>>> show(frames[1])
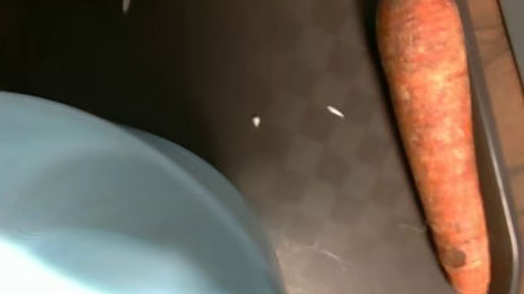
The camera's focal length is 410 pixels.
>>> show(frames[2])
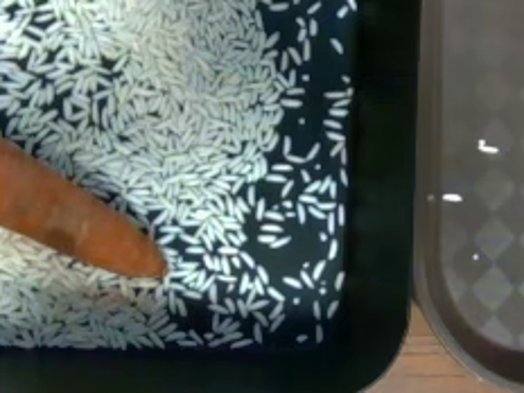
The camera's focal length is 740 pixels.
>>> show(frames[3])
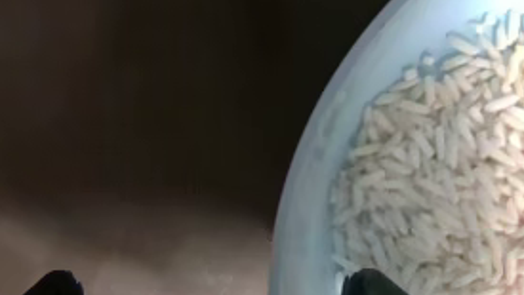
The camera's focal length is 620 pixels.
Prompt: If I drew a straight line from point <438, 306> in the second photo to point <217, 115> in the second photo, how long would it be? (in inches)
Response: The direct distance between point <438, 306> in the second photo and point <217, 115> in the second photo works out to 3.8 inches.

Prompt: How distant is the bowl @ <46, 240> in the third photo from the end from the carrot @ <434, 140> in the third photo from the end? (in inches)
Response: Measured point to point, the carrot @ <434, 140> in the third photo from the end and the bowl @ <46, 240> in the third photo from the end are 5.1 inches apart.

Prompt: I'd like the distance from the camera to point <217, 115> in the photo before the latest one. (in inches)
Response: The z-distance from the camera to point <217, 115> in the photo before the latest one is 9.5 inches.

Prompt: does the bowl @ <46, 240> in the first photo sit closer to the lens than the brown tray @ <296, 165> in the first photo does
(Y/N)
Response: Y.

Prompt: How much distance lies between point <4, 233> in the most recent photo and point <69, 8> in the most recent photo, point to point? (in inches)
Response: Straight-line distance, point <4, 233> in the most recent photo to point <69, 8> in the most recent photo: 2.0 inches.

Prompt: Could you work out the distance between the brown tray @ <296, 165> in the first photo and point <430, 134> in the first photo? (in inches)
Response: As the crow flies, the brown tray @ <296, 165> in the first photo to point <430, 134> in the first photo is 1.9 inches.

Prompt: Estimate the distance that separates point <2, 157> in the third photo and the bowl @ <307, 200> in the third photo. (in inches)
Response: Point <2, 157> in the third photo and the bowl @ <307, 200> in the third photo are 2.6 inches apart.

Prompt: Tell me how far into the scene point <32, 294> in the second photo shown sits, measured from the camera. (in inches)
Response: The camera sees point <32, 294> in the second photo shown at a depth of 8.9 inches.

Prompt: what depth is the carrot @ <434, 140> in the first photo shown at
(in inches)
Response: From where the picture was taken, the carrot @ <434, 140> in the first photo shown is about 5.4 inches away.

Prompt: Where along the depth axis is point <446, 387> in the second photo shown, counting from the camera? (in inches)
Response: Looking through the camera, point <446, 387> in the second photo shown is about 9.7 inches away.

